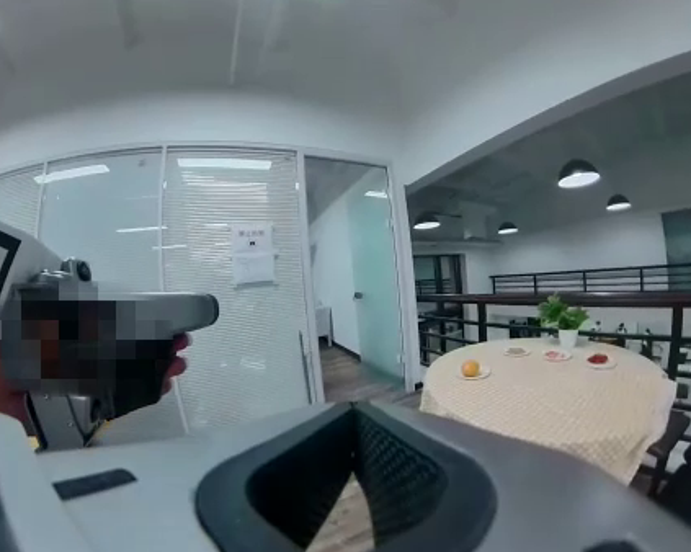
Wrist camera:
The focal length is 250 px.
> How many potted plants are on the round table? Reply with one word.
One
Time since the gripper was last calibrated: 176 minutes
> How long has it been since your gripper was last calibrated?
It has been 176 minutes since my gripper was last calibrated.
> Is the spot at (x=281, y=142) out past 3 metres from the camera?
nope
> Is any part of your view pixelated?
Yes, a patch on the left side of the image is pixelated.
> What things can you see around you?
I can see a round table with a checked cloth, a potted plant, plates of food, a glass door, blinds, black railings and hanging lamps.
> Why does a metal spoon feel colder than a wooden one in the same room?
Metal conducts heat away from your hand faster than wood does.
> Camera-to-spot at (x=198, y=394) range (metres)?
~1.7 metres
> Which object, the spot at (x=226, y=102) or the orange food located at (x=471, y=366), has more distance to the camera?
the spot at (x=226, y=102)
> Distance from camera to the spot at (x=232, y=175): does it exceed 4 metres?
nope
